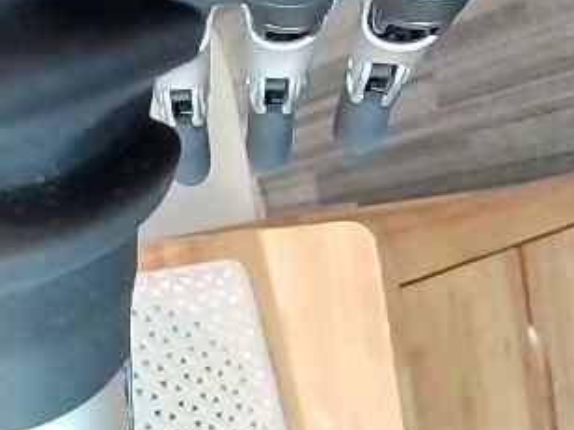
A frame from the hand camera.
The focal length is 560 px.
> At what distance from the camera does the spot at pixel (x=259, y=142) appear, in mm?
About 177 mm from the camera.
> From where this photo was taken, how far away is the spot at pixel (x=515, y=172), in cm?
64.8 cm, roughly.
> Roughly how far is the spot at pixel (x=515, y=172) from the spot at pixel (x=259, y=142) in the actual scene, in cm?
The distance is about 53.4 cm.
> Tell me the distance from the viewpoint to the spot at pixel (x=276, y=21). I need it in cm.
That's 13.4 cm.
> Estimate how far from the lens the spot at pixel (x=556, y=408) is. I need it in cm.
The spot at pixel (x=556, y=408) sits about 46.1 cm away.
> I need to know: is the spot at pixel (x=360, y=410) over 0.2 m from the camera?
yep
